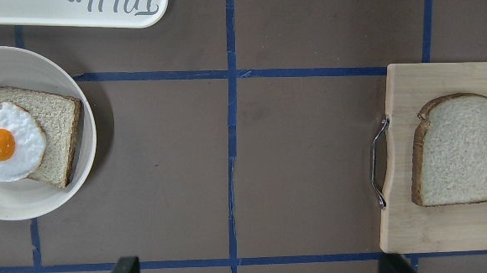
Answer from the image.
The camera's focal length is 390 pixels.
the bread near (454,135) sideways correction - right: 25.8 centimeters
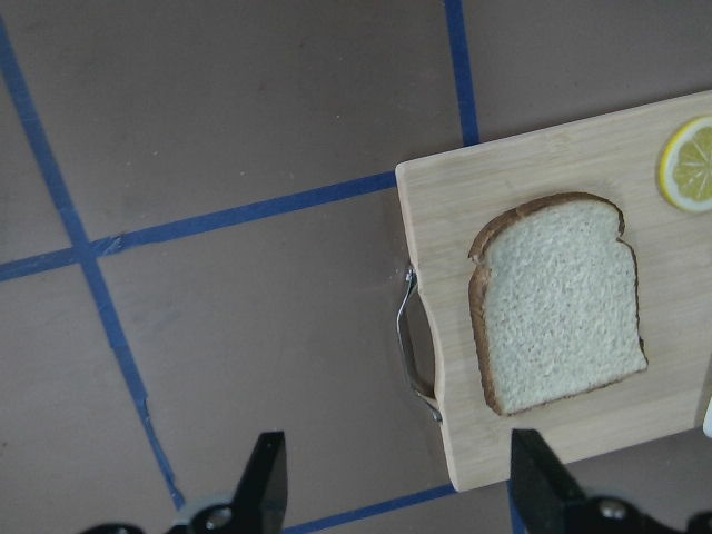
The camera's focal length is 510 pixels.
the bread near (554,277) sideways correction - right: 10.8 centimeters
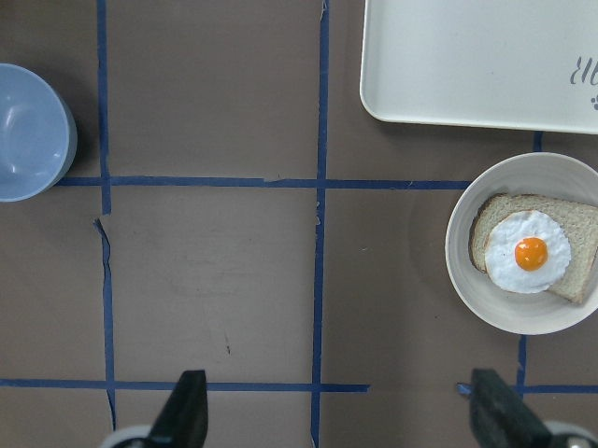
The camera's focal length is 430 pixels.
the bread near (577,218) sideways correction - right: 29.0 centimeters
